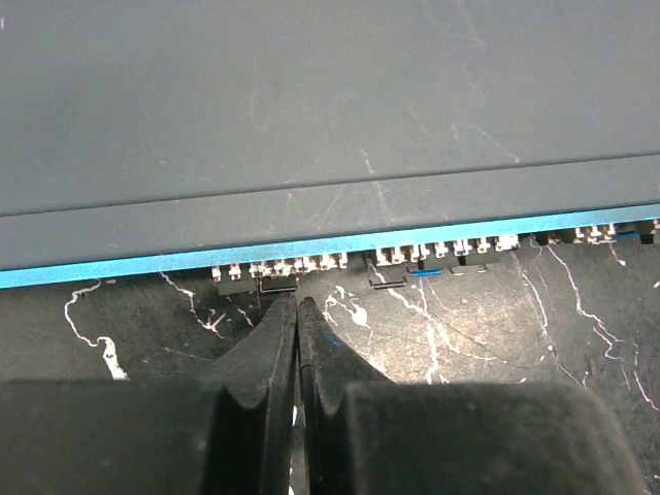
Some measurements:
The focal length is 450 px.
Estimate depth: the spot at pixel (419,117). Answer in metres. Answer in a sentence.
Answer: Relative to the camera, the spot at pixel (419,117) sits at a depth of 0.14 m.
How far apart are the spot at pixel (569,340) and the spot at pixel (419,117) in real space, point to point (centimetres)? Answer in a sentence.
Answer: The 3D distance between the spot at pixel (569,340) and the spot at pixel (419,117) comes to 12 cm.
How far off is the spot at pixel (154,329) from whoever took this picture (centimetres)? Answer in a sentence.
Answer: The spot at pixel (154,329) is at a depth of 17 cm.
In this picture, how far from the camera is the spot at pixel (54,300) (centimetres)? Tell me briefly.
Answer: The depth of the spot at pixel (54,300) is 16 cm.
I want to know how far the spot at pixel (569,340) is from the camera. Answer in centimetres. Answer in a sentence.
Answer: Seen from the camera, the spot at pixel (569,340) lies at a depth of 19 cm.
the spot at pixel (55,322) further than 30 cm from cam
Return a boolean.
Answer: False
